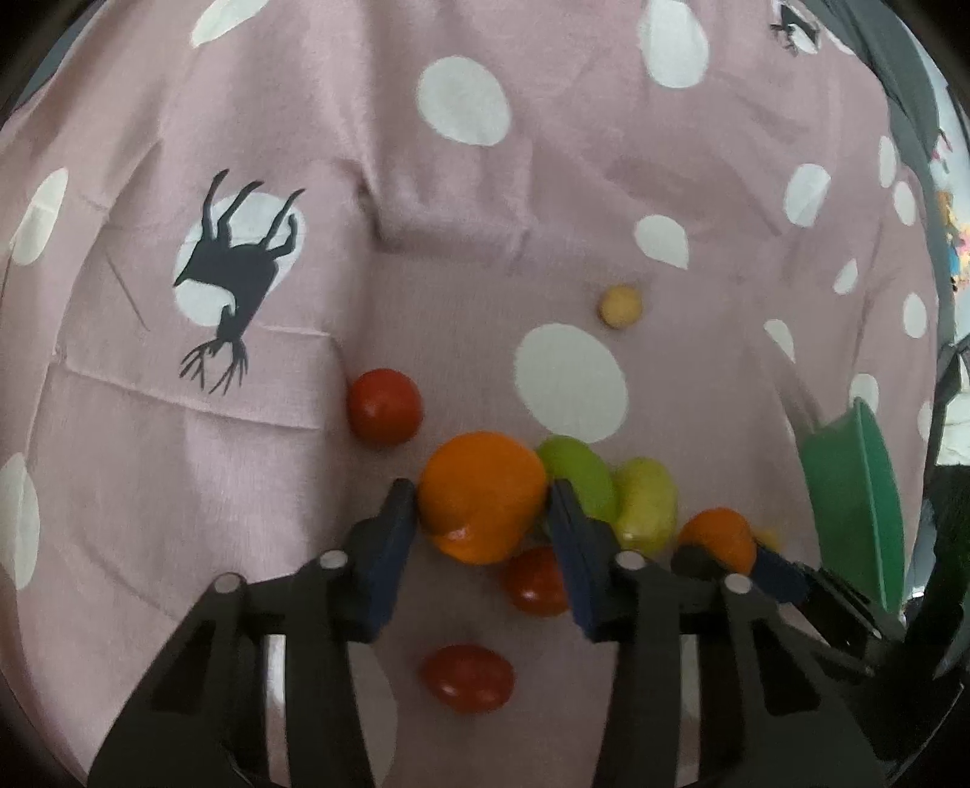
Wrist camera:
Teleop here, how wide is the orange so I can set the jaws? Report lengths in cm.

~3.6 cm

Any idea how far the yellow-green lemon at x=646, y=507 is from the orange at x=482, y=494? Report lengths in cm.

~7.6 cm

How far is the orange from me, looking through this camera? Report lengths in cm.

~9.9 cm

